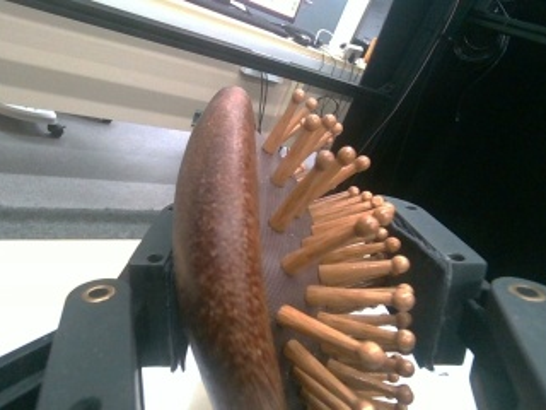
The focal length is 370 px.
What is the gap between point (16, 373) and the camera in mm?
60

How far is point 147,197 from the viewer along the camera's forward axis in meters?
1.492

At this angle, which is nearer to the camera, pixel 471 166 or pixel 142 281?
pixel 142 281

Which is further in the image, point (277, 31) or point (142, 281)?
point (277, 31)

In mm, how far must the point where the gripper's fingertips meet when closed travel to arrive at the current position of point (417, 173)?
1480

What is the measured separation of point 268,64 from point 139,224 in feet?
2.410

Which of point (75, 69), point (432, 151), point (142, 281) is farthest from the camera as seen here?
point (432, 151)

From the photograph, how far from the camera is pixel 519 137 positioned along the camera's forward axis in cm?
118.0

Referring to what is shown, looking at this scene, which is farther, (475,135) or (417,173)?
(417,173)

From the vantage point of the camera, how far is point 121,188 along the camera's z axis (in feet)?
4.809

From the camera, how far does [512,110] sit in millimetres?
1196

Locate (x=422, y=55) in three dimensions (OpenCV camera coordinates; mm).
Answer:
(486, -488, 1232)

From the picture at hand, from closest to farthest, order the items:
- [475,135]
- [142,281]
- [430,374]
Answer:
1. [142,281]
2. [430,374]
3. [475,135]

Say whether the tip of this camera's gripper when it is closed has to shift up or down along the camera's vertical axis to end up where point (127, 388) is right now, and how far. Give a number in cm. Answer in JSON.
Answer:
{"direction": "down", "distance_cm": 1.9}

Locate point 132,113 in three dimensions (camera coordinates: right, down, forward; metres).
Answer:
(-0.491, -0.318, 1.256)

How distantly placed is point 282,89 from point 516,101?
77.6 centimetres

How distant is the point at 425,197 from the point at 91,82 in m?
1.259

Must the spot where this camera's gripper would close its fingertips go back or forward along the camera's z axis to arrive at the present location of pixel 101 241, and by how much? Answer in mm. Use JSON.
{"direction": "forward", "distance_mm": 239}

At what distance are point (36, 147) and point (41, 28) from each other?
645 millimetres

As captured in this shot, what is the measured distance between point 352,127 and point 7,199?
3.987 ft

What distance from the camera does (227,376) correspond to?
0.202 ft

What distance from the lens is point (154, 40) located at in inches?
33.25

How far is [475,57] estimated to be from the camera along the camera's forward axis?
1243 mm

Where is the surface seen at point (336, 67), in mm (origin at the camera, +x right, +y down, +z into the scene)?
(253, -548, 1487)

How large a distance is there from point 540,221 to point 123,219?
1.345m

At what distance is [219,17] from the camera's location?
1.227 metres

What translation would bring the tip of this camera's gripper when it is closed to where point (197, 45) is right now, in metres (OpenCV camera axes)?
(-0.192, -0.401, 0.787)
